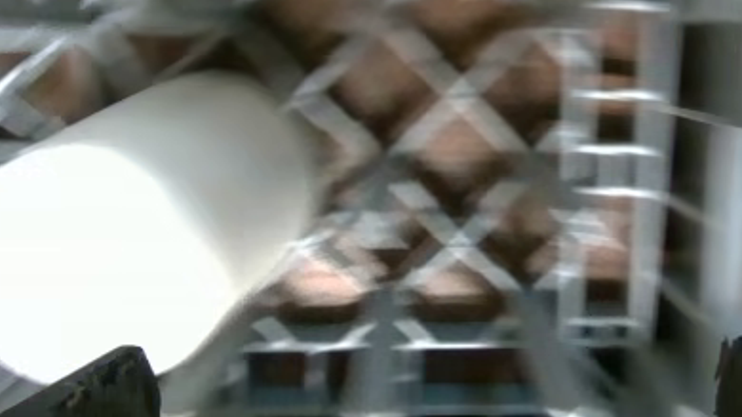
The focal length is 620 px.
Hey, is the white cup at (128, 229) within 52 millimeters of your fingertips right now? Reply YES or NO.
NO

